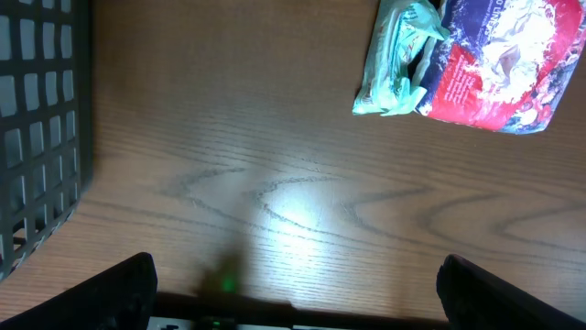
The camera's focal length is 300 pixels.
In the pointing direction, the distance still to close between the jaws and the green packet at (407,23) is 20.5 centimeters.
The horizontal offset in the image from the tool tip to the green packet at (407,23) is 9.5 centimeters to the right.
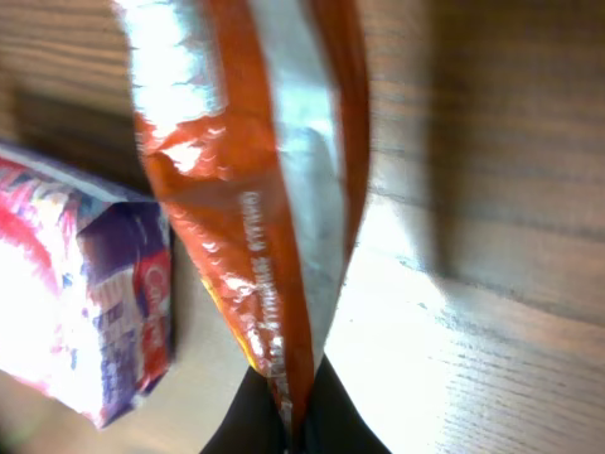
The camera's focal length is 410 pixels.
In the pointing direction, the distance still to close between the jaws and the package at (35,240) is 8.6 centimeters.
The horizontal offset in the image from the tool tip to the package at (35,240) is 10.7 centimeters to the left.
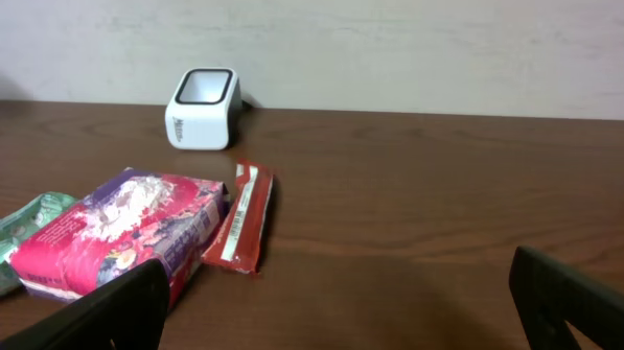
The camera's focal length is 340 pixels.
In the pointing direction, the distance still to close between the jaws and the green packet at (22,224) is 16.4 centimeters.
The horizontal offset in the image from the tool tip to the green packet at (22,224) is 26.4 centimeters to the left.
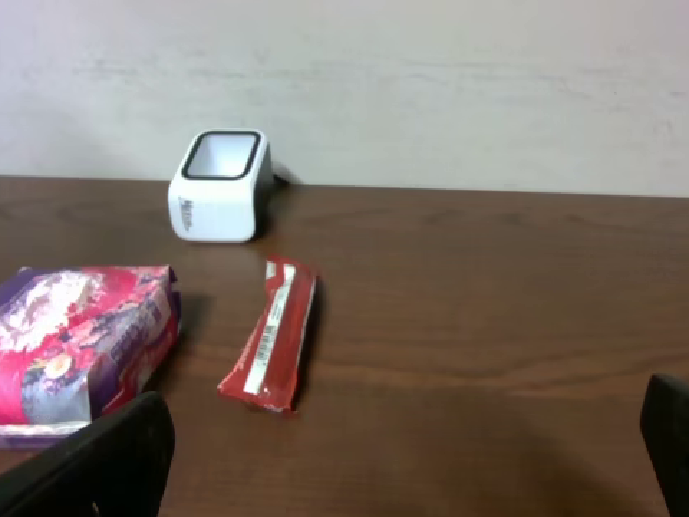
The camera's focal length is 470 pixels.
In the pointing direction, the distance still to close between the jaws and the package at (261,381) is 15.9 centimeters.
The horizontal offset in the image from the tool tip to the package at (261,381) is 8.5 centimeters to the left.
